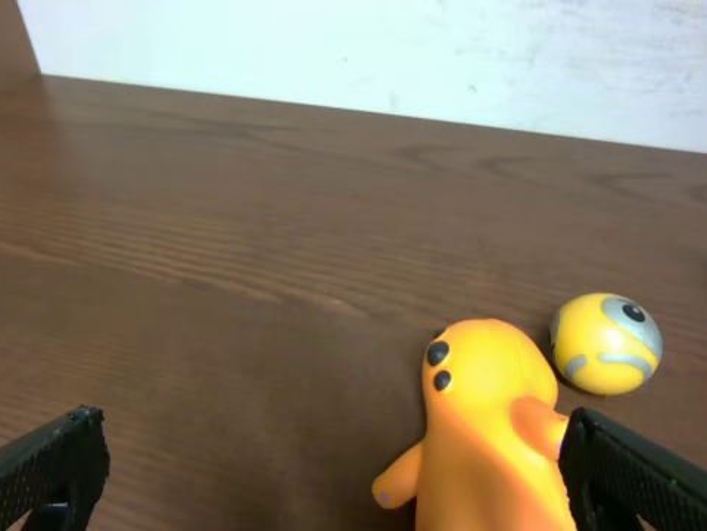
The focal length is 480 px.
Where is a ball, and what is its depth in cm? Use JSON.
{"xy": [604, 342], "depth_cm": 25.3}
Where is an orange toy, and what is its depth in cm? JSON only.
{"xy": [486, 429], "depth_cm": 19.6}
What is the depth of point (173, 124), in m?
0.56
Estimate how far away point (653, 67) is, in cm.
50.1
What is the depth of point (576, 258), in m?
0.39
